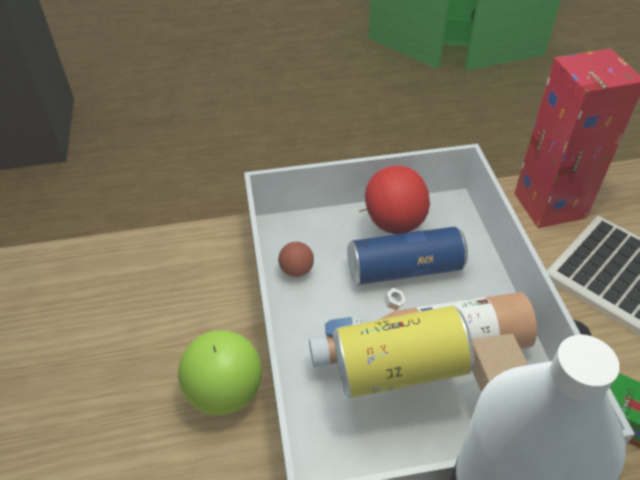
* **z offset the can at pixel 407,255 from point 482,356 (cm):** 12.7
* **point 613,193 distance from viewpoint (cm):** 85.5
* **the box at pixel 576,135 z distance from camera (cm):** 70.2
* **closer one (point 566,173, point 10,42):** point 566,173
